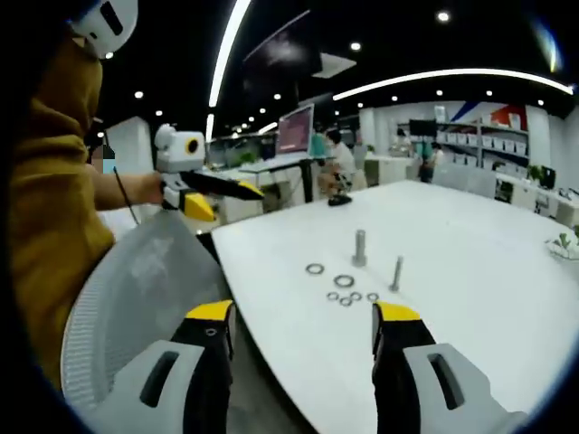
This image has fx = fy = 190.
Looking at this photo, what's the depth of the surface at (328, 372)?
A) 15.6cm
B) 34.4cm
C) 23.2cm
A
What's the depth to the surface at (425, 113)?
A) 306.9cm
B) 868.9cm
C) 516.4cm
A
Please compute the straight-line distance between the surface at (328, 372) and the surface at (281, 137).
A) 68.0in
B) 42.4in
B
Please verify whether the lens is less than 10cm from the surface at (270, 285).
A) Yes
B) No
B
